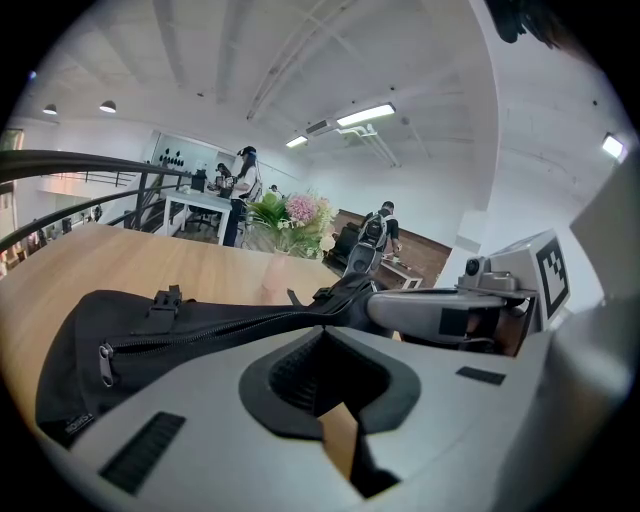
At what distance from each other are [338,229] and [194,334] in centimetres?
395.7

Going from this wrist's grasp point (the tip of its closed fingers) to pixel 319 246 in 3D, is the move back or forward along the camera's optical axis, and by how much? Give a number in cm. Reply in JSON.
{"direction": "forward", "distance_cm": 23.4}

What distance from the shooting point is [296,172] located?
5.437 meters

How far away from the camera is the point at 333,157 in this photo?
439.0cm

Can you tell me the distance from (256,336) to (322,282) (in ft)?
1.758

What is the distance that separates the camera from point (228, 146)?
3.850 m

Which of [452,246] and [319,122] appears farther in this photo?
[319,122]

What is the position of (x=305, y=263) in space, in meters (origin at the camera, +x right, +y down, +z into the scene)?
(-0.080, 0.051, 0.796)

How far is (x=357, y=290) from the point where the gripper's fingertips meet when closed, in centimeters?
11.8

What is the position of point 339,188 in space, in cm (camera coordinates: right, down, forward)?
(54.0, -187.1, 408.5)

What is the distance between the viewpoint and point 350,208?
374.3 cm

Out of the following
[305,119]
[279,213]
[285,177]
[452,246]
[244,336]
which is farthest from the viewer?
[285,177]

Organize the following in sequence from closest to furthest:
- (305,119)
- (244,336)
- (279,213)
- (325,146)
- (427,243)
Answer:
(244,336), (279,213), (427,243), (305,119), (325,146)

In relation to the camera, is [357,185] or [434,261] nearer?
[434,261]

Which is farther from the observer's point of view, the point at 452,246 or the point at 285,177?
the point at 285,177

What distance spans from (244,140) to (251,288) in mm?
5781

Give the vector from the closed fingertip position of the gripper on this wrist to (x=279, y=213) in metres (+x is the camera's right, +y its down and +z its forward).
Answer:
(-0.108, -0.152, 0.243)

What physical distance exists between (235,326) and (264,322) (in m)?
0.025

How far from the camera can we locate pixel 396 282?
275.5cm

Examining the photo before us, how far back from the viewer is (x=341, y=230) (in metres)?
3.735

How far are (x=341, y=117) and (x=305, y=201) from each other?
3.005 m

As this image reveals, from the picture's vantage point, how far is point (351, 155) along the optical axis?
3860mm

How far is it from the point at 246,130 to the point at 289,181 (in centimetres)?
235.5

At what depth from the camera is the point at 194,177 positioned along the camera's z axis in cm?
221.8

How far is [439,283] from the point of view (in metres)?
2.081

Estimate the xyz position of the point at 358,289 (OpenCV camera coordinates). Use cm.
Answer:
(5.7, 5.3, 21.9)

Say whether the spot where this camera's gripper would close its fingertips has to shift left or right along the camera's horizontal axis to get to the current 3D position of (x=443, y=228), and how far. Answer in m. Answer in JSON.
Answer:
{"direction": "right", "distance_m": 2.136}
